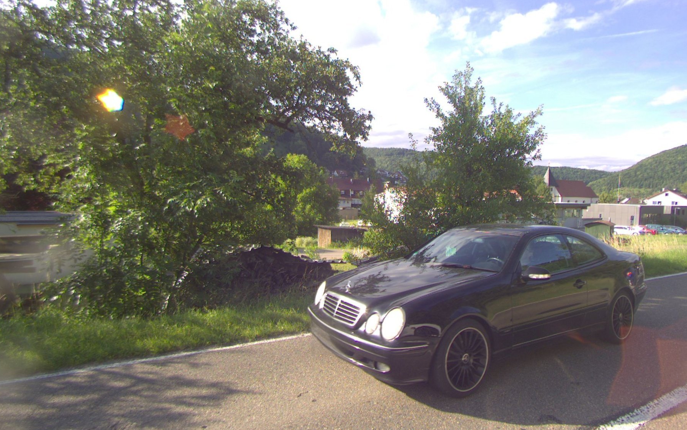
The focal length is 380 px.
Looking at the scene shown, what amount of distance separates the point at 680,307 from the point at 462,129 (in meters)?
5.76

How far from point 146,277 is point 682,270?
13015 millimetres

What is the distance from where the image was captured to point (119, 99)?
658cm

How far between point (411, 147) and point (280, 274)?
4489mm

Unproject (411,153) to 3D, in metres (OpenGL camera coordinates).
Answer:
(1.74, 1.51, -9.52)

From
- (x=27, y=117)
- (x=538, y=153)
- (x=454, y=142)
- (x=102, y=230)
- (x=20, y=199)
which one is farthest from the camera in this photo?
(x=20, y=199)

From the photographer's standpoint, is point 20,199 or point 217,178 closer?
point 217,178

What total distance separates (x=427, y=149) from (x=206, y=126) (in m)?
6.64

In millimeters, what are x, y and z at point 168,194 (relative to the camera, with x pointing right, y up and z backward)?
(-2756, 312, -6054)

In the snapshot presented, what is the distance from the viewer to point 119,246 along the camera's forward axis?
6.04 meters

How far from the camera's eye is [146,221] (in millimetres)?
5941

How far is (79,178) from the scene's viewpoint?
6.14 metres

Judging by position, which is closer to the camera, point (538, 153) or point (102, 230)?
point (102, 230)

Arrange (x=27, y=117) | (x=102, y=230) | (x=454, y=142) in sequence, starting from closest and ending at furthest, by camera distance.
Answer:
(x=102, y=230) < (x=27, y=117) < (x=454, y=142)

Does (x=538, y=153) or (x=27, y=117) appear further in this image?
(x=538, y=153)

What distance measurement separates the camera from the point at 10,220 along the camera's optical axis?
1346 centimetres

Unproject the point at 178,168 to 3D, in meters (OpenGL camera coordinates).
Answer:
(-2.65, 0.73, -6.16)

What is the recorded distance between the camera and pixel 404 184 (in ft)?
28.9

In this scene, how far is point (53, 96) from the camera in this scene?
649 cm

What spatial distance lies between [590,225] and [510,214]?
79.7 feet

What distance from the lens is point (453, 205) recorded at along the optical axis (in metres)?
9.78

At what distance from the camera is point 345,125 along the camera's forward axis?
927 cm

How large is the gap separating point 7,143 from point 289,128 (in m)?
5.88
